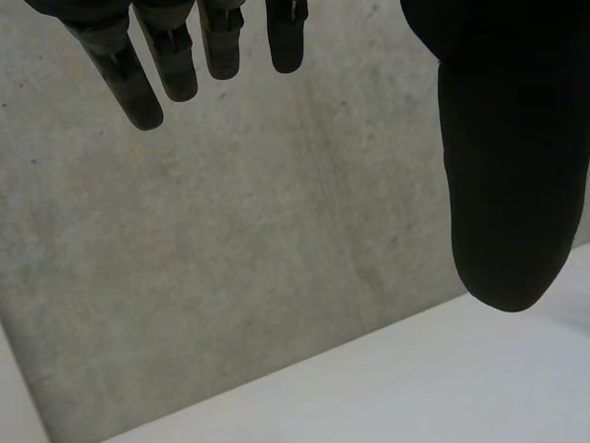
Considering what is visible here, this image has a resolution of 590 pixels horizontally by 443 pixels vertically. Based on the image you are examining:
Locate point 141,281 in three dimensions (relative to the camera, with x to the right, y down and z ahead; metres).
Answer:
(-0.256, 0.100, 0.652)

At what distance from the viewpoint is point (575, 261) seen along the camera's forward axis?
2.476 feet

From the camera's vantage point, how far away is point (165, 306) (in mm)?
661

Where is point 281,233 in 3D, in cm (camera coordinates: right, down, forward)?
(-2.5, 2.2, 69.6)

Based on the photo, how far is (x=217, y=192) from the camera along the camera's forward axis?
0.67 meters

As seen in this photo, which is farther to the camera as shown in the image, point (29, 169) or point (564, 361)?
point (29, 169)

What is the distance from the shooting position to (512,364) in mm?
512

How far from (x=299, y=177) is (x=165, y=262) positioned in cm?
27.5

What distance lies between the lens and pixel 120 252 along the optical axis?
643mm

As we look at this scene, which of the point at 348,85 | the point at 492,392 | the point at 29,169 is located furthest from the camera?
the point at 348,85

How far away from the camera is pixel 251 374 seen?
0.70m

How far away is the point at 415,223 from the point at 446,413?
368mm

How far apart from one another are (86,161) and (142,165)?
86mm

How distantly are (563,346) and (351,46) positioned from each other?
1.919 ft

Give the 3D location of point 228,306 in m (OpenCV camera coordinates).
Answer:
(-0.116, 0.148, 0.683)

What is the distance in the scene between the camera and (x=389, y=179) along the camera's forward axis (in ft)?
2.40

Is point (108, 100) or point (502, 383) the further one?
point (108, 100)

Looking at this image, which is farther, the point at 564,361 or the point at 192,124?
the point at 192,124

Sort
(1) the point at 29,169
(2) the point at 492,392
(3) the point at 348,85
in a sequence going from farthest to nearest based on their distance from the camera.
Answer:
(3) the point at 348,85 → (1) the point at 29,169 → (2) the point at 492,392

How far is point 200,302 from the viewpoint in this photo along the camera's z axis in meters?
0.67

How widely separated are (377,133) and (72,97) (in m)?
0.52

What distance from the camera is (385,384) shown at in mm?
562

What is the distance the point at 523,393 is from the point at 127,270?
23.43 inches
